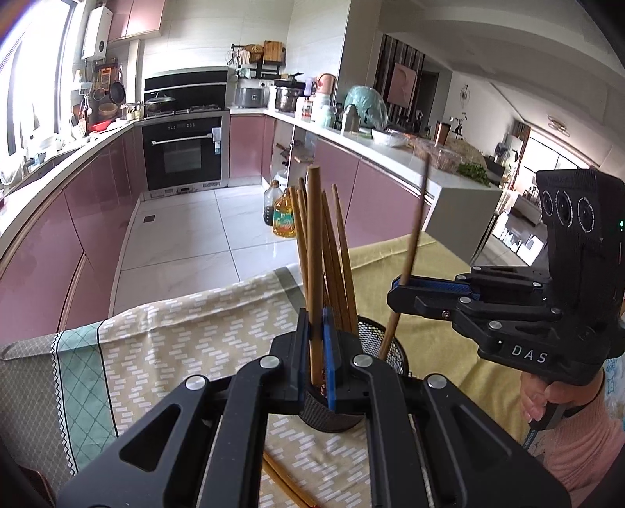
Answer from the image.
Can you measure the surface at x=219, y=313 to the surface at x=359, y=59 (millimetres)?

Straight line: 1919 mm.

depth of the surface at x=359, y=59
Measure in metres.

Close to 1.344 m.

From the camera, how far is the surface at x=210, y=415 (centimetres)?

Close to 6.1 cm.

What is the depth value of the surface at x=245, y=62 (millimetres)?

Around 1876 mm.

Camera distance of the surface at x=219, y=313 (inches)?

The camera is 11.1 in from the surface at x=219, y=313.

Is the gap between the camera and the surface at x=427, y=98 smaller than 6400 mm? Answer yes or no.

Yes.

